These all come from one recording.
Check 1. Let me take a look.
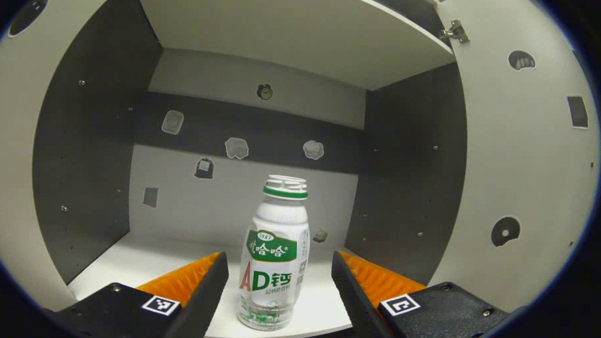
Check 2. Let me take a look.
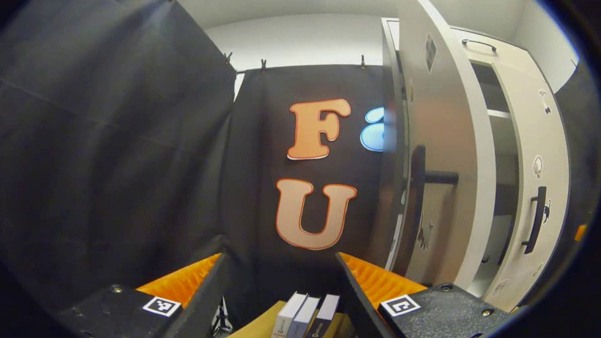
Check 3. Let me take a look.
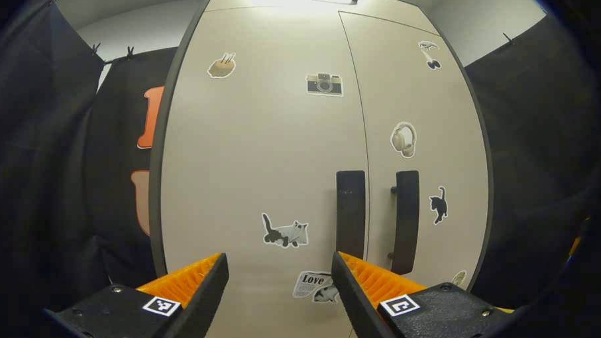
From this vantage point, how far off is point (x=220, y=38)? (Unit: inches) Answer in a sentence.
It's about 10.0 in away.
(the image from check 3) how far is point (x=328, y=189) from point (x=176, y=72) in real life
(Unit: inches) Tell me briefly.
Straight line: 10.9 in.
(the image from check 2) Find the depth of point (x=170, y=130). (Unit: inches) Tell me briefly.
Approximately 22.8 in.
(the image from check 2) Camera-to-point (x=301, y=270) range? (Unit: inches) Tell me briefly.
Approximately 32.9 in.
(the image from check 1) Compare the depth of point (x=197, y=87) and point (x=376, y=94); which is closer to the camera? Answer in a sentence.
I'd say point (x=197, y=87).
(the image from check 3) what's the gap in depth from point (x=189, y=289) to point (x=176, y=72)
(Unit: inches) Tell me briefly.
Close to 5.8 in.
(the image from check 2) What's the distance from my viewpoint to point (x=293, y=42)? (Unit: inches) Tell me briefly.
Estimated at 56.0 in.
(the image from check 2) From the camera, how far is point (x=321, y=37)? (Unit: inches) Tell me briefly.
Close to 54.3 in.
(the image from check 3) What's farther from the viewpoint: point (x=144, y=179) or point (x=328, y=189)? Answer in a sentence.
That's point (x=144, y=179).
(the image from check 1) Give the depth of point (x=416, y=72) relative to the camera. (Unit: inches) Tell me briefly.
Roughly 12.8 in from the viewpoint.
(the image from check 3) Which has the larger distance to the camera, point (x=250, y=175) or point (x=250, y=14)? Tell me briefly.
Point (x=250, y=14), I'd say.
